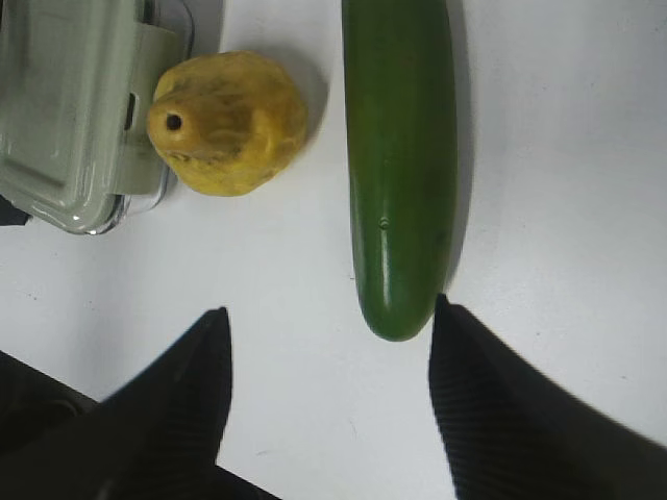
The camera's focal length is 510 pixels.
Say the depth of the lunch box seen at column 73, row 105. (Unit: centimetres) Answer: 25.5 centimetres
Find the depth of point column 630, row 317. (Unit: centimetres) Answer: 20.9 centimetres
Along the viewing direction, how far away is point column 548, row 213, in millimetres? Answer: 219 millimetres
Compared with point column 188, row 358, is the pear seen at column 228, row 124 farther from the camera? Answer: yes
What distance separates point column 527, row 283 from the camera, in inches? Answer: 8.9 inches
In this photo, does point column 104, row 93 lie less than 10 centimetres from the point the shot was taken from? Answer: no
